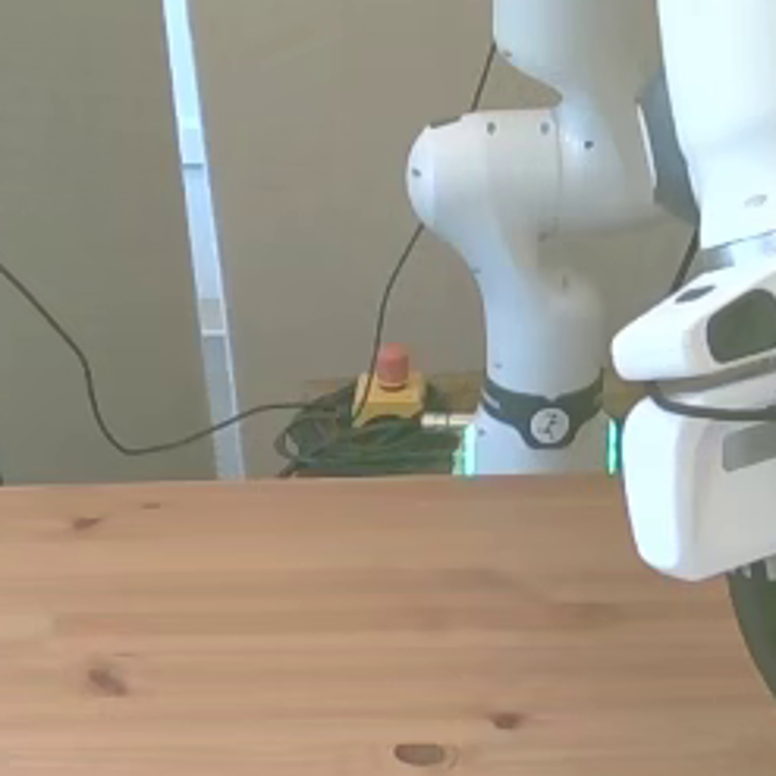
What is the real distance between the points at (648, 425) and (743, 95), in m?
0.128
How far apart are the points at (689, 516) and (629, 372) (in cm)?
6.5
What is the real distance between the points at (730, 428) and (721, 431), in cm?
0.4
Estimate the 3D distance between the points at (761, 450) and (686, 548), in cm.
5.1
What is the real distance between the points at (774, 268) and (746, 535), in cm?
10.5
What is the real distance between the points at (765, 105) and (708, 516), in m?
0.157
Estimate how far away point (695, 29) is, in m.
0.472
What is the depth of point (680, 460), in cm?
48.3
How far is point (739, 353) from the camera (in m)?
0.474
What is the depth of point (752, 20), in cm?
45.9
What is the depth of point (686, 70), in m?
0.482
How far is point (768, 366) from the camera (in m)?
0.484
